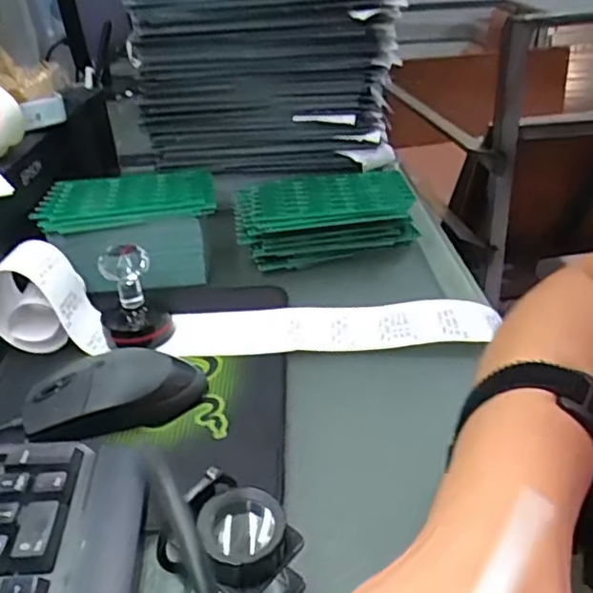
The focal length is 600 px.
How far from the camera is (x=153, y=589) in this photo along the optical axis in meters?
0.29

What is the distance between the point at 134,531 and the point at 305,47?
0.46 meters

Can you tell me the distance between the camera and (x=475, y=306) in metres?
0.47

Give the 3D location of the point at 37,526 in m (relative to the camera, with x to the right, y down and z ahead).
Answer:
(-0.124, 0.110, 0.289)

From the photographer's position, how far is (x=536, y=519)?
0.13 m

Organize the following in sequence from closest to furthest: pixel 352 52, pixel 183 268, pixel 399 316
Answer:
1. pixel 399 316
2. pixel 183 268
3. pixel 352 52

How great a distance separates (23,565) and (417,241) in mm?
431

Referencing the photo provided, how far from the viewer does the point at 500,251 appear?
126.9 centimetres

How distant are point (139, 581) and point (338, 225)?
0.34 m

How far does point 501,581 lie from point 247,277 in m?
0.44

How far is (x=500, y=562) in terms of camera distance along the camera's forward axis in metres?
0.13

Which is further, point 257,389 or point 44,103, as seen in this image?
point 44,103

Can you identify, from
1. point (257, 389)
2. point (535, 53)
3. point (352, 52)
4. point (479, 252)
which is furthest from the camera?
point (535, 53)

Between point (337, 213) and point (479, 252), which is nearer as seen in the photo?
point (337, 213)

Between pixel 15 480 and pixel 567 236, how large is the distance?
147.4 cm

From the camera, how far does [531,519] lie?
0.427 feet

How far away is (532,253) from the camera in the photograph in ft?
4.84

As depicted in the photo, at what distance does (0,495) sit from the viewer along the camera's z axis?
30.3 cm

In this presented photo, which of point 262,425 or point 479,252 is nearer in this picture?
point 262,425

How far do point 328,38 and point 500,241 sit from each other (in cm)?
77.4

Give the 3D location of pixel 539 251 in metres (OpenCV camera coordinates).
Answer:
(0.597, -0.111, 1.486)

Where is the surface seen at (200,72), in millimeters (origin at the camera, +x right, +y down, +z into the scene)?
(-97, -227, 614)

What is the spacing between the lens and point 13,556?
10.83 inches
